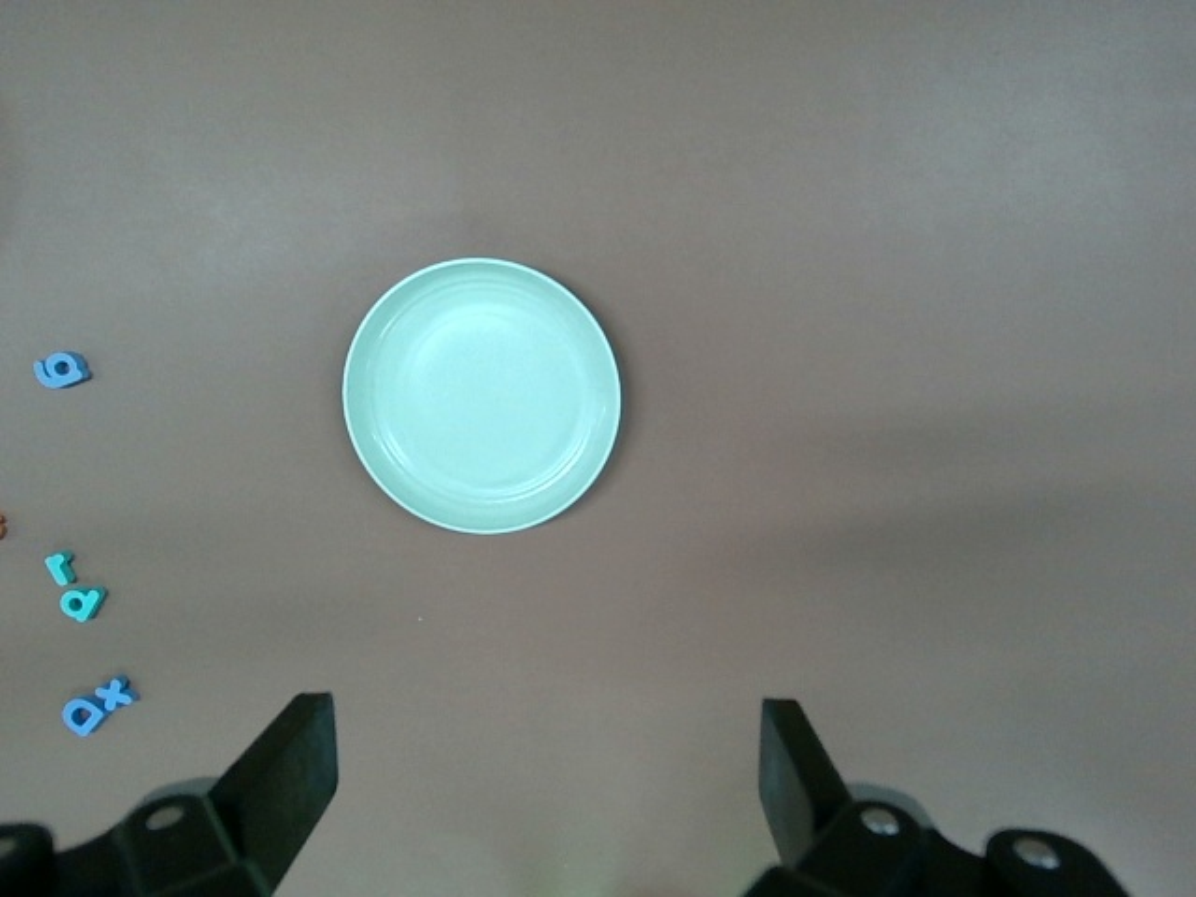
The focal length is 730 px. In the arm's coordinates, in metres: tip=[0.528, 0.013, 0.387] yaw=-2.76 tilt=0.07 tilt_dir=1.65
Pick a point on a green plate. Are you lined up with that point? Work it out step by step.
Green plate: pixel (483, 393)
Where the gripper would land: (594, 438)
Offset right in the image ~ -0.083 m
Offset up in the image ~ 0.032 m
Image right, in the arm's axes = (cos(yaw), sin(yaw)) = (cos(-2.76), sin(-2.76)) = (-0.928, -0.372)
Image up, in the arm's axes = (-sin(yaw), cos(yaw)) = (0.372, -0.928)
Move = offset right * image right + offset up * image up = -0.083 * (-0.928, -0.372) + 0.032 * (0.372, -0.928) = (0.089, 0.001) m
Target = tip + move = (0.528, 0.013) + (0.089, 0.001) = (0.617, 0.014) m
Distance to move = sqrt(0.089**2 + 0.001**2) = 0.089 m
Lined up (within 0.02 m)? 0.089 >= 0.02, so no
